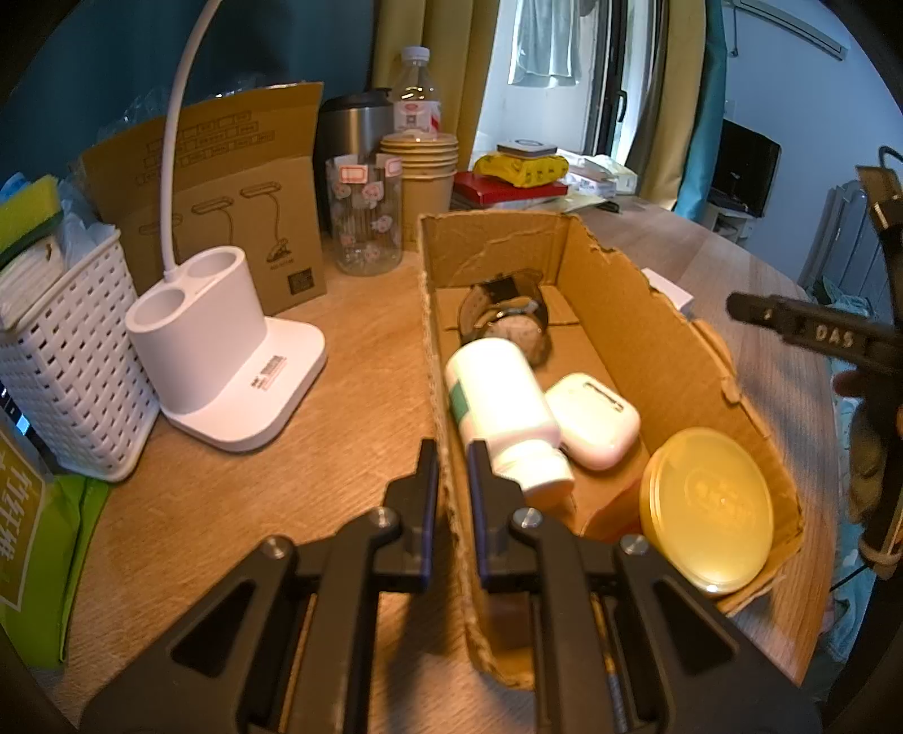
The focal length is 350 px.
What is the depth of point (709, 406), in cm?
12.2
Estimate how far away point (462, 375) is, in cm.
15.3
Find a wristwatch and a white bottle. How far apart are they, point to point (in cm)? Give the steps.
Wristwatch: at (506, 306), depth ≈ 19.7 cm
White bottle: at (496, 398), depth ≈ 13.8 cm
Gap in the image plane ≈ 4.9 cm
Depth gap = 19.7 - 13.8 = 5.9 cm
Distance = sqrt(gap in the image plane^2 + depth gap^2) = sqrt(4.9^2 + 5.9^2) = 7.7 cm
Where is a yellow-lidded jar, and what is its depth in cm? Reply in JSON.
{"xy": [706, 513], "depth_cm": 7.2}
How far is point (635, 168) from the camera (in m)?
0.94
